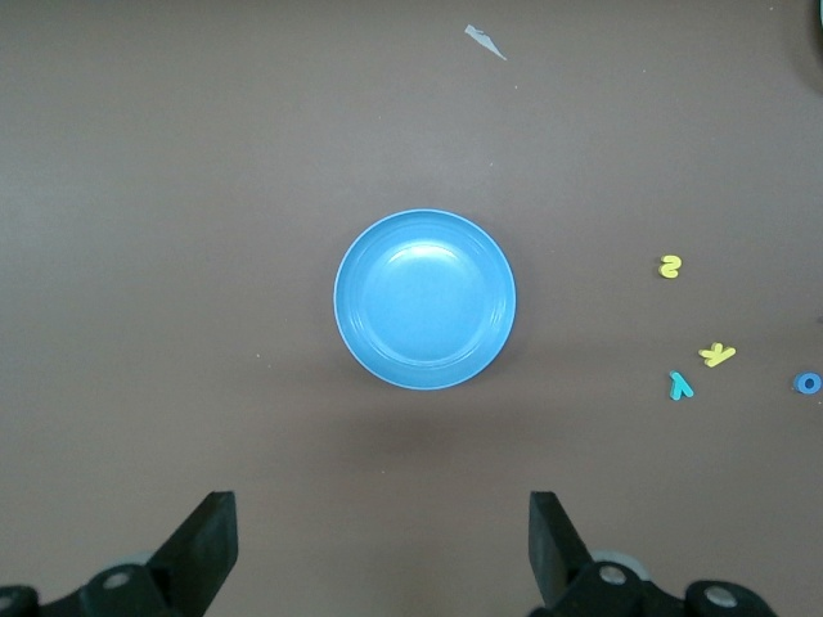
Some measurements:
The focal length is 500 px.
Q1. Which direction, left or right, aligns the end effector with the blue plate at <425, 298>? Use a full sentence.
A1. The blue plate at <425, 298> lies to the gripper's right.

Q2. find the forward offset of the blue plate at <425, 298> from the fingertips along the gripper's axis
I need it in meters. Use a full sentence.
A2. Measured along the approach axis, the fingertips are short of the blue plate at <425, 298> by 0.40 m.

